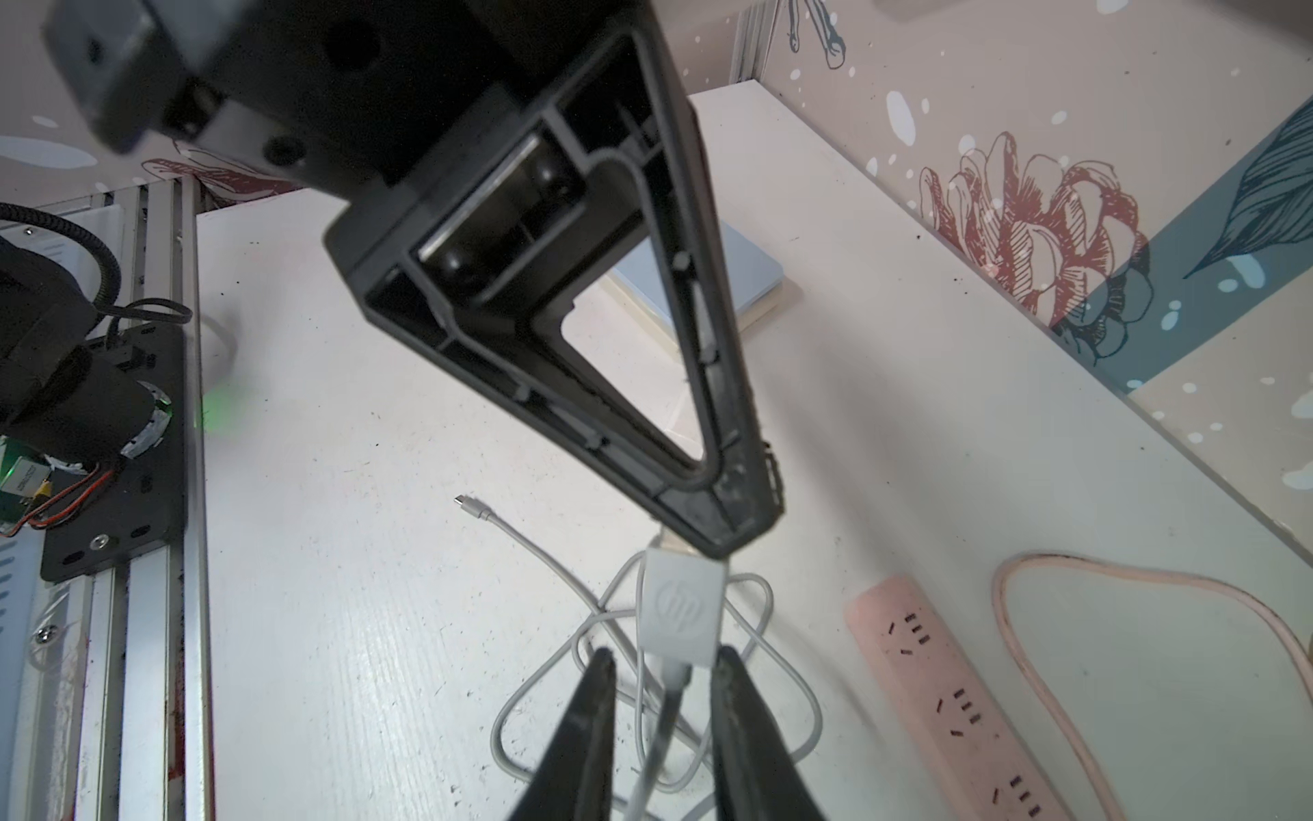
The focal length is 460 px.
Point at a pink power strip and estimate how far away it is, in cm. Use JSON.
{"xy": [978, 759], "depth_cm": 25.1}
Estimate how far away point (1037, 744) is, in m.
0.28
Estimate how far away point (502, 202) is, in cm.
7.7
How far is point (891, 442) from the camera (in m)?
0.38
